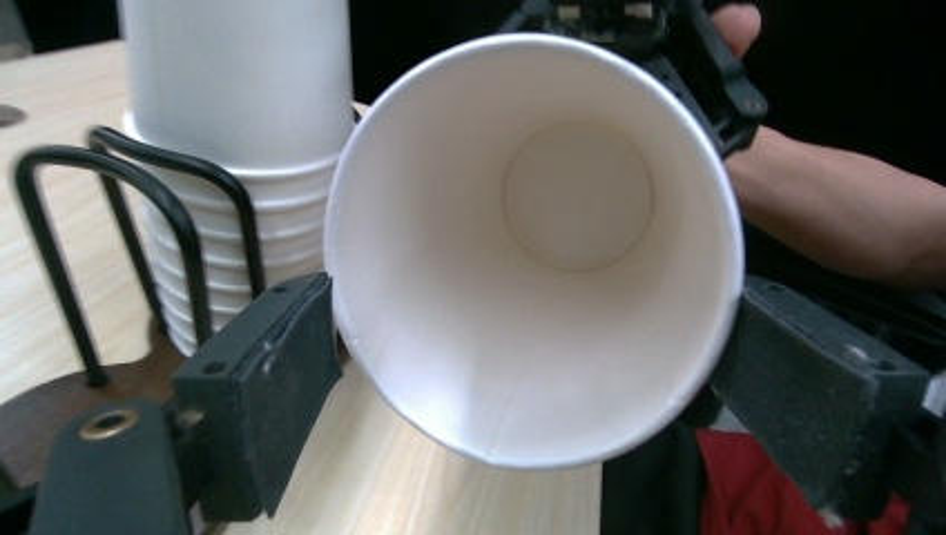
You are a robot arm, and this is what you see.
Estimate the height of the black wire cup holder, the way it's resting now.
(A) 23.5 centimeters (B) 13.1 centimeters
B
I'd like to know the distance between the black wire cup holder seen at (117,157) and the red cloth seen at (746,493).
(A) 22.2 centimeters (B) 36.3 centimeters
B
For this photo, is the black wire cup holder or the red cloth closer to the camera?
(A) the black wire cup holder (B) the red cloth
A
